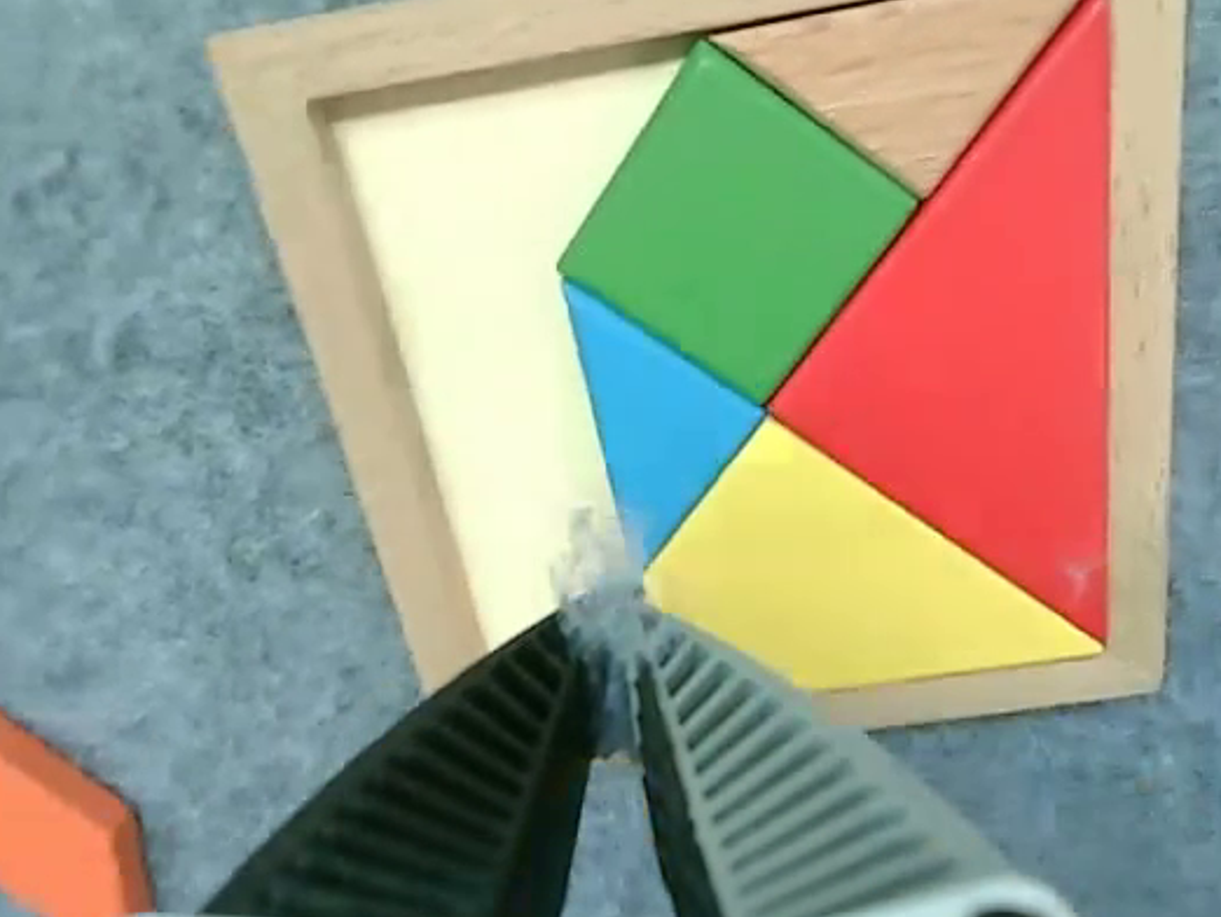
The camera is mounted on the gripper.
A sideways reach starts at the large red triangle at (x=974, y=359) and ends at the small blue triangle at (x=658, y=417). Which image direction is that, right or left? Left
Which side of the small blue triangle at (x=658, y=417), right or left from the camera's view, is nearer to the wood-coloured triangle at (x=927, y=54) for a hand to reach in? Right
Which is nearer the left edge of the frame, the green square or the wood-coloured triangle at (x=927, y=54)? The green square
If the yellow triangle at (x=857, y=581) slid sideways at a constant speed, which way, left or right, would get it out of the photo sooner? Right
